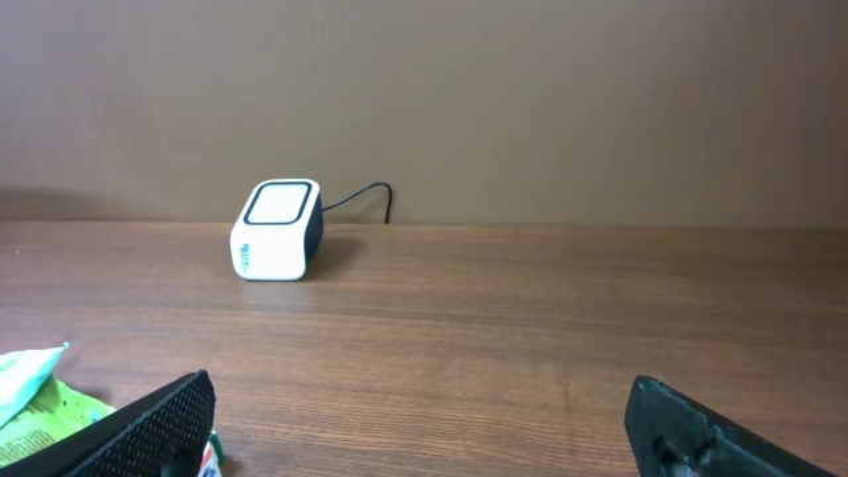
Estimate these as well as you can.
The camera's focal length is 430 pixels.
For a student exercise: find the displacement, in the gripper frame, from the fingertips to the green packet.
Left by 10.3 inches / down by 6.8 inches / forward by 6.1 inches
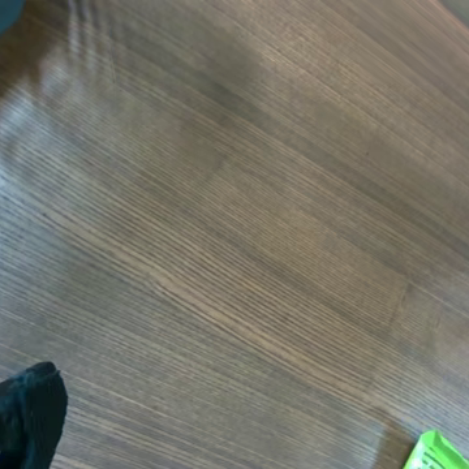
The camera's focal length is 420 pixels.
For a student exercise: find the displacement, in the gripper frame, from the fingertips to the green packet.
Right by 3.9 inches / down by 6.7 inches / forward by 4.4 inches
